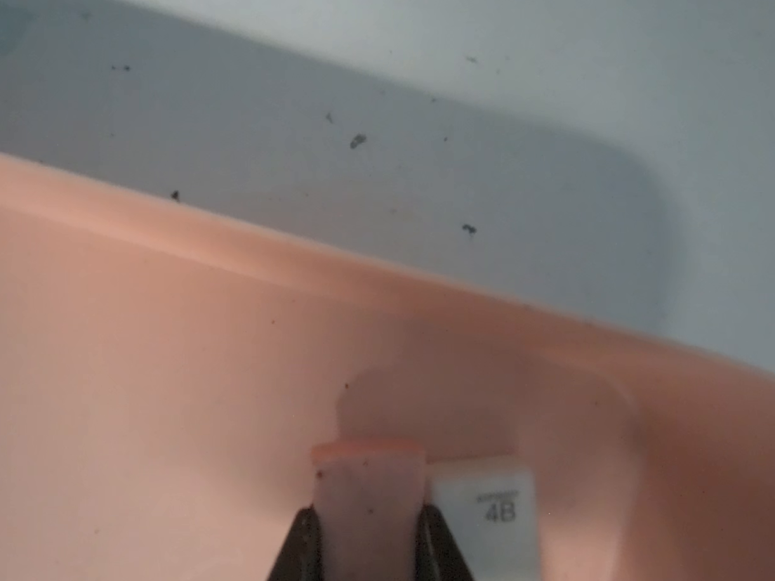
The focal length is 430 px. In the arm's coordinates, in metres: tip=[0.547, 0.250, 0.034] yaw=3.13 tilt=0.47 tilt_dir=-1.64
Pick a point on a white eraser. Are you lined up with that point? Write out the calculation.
White eraser: at (481, 493)
Where the gripper would land: (358, 523)
Error right in the picture: about 0.027 m
Error up in the picture: about 0.006 m
Picture right, in the arm's axes = (cos(yaw), sin(yaw)) = (cos(3.13), sin(3.13)) = (-1.000, 0.012)
Picture up, in the arm's axes = (-sin(yaw), cos(yaw)) = (-0.012, -1.000)
Move = error right * picture right + error up * picture up = 0.027 * (-1.000, 0.012) + 0.006 * (-0.012, -1.000) = (-0.027, -0.006) m
New position = tip + move = (0.547, 0.250) + (-0.027, -0.006) = (0.520, 0.244) m
Distance to move = sqrt((-0.027)^2 + (-0.006)^2) = 0.028 m
Lined up (within 0.02 m)? 0.028 >= 0.02, so no
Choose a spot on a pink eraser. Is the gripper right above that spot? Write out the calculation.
Pink eraser: at (367, 472)
Where the gripper would land: (358, 523)
Error right in the picture: about 0.002 m
Error up in the picture: about 0.013 m
Picture right, in the arm's axes = (cos(yaw), sin(yaw)) = (cos(3.13), sin(3.13)) = (-1.000, 0.012)
Picture up, in the arm's axes = (-sin(yaw), cos(yaw)) = (-0.012, -1.000)
Move = error right * picture right + error up * picture up = 0.002 * (-1.000, 0.012) + 0.013 * (-0.012, -1.000) = (-0.002, -0.013) m
New position = tip + move = (0.547, 0.250) + (-0.002, -0.013) = (0.545, 0.237) m
Distance to move = sqrt((-0.002)^2 + (-0.013)^2) = 0.013 m
Lined up (within 0.02 m)? 0.013 < 0.02, so yes
